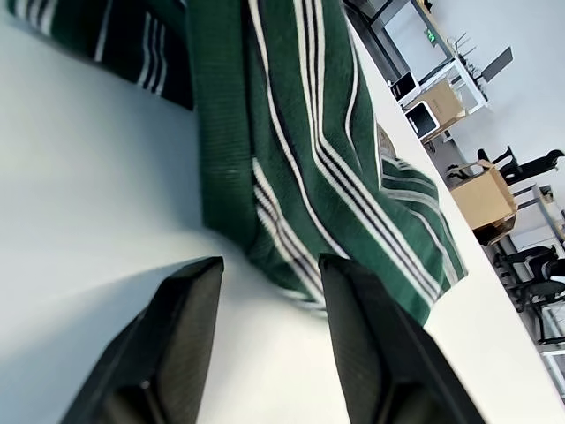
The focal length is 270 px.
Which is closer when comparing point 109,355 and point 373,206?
point 109,355

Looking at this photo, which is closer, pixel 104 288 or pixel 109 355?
pixel 109 355

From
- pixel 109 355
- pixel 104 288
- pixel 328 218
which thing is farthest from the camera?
pixel 328 218

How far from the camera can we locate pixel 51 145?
3.59 inches

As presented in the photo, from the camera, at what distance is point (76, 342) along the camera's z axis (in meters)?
0.078

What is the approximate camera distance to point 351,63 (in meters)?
0.146

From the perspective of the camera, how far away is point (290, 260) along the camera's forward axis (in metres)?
0.117

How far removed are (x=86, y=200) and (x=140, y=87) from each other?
58mm

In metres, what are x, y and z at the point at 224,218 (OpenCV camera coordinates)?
(-0.022, -0.005, 0.105)

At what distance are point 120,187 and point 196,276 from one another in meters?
0.045

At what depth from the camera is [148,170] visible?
106 mm

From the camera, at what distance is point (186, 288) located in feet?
0.259

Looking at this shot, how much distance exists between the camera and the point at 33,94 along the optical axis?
92 millimetres

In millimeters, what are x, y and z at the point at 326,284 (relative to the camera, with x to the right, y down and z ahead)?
(17, 20, 99)

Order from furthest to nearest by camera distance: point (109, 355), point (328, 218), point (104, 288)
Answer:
1. point (328, 218)
2. point (104, 288)
3. point (109, 355)

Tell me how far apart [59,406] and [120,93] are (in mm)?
112

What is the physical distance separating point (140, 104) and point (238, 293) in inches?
3.54

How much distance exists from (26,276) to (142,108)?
76mm

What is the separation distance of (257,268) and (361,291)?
0.057 m

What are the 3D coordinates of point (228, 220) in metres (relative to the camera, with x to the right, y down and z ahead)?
(-0.021, -0.004, 0.105)

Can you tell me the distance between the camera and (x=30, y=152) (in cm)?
8.7

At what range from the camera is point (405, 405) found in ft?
0.185

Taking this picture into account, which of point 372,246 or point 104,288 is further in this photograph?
point 372,246
